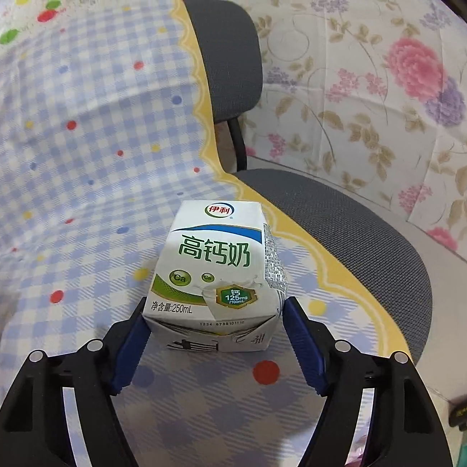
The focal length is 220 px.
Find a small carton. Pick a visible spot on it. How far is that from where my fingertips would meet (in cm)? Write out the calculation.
Where the fingertips would meet: at (219, 305), depth ≈ 12.9 cm
Small carton: at (218, 289), depth ≈ 11.2 cm
Ahead = object depth − fingertip depth = 11.2 − 12.9 = -1.7 cm
Right of the fingertips ≈ -0.1 cm
Down from the fingertips ≈ -1.4 cm
Straight-line distance = √(ahead² + right² + down²) = √((-1.7)² + (-0.1)² + (-1.4)²) = 2.2 cm
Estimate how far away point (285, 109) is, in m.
0.38
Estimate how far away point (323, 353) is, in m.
0.07
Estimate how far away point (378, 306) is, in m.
0.13
